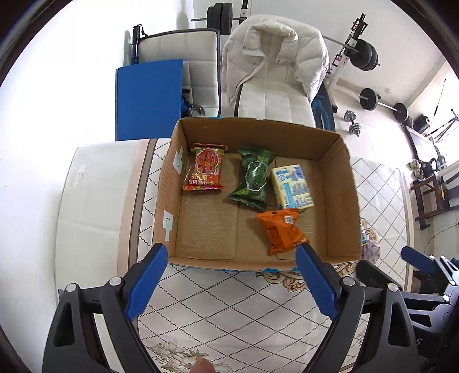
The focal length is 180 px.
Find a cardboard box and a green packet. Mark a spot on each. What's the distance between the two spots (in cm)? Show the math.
Cardboard box: at (204, 229), depth ≈ 33.4 cm
Green packet: at (251, 193), depth ≈ 32.5 cm
Offset in the image plane ≈ 11.2 cm
Depth offset = 33.4 − 32.5 = 0.9 cm
Straight-line distance = √(offset in the image plane² + depth offset²) = √(11.2² + 0.9²) = 11.2 cm
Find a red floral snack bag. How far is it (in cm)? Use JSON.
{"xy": [203, 176], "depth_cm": 33.5}
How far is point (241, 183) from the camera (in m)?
0.345
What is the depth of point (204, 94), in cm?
73.1
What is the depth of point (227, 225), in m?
0.338
